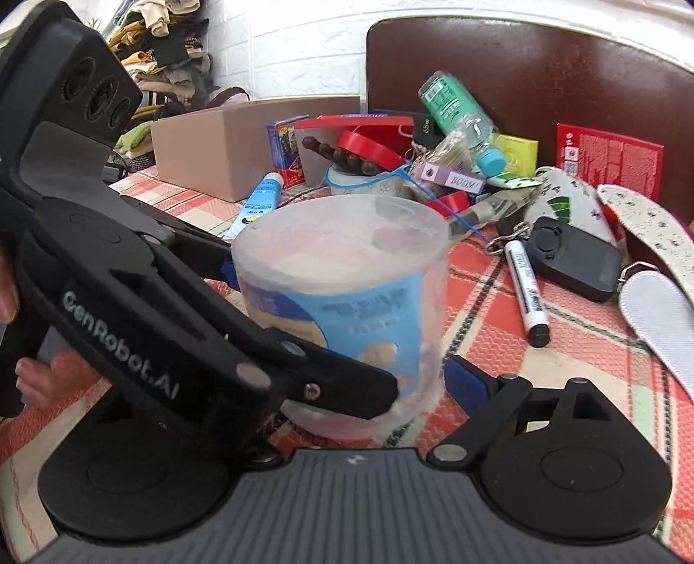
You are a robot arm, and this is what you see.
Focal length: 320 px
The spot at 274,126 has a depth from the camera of 36.8 centimeters.
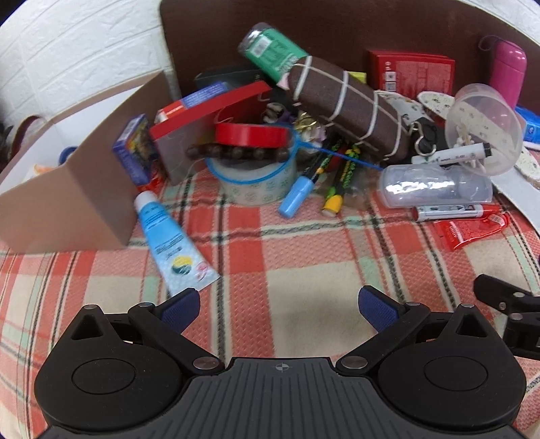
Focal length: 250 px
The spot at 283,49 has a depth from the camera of 25.2 centimeters.
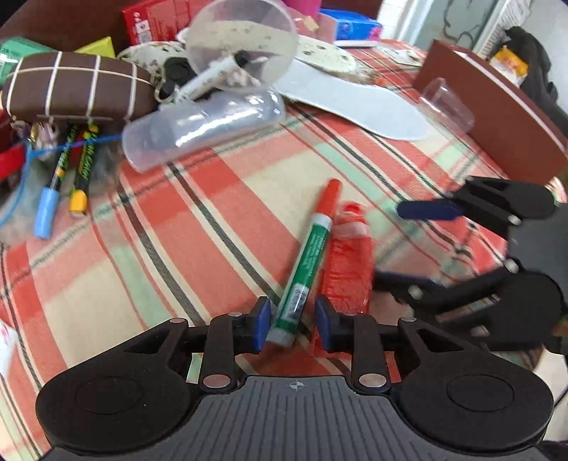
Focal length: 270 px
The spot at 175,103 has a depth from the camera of 19.5 centimeters.
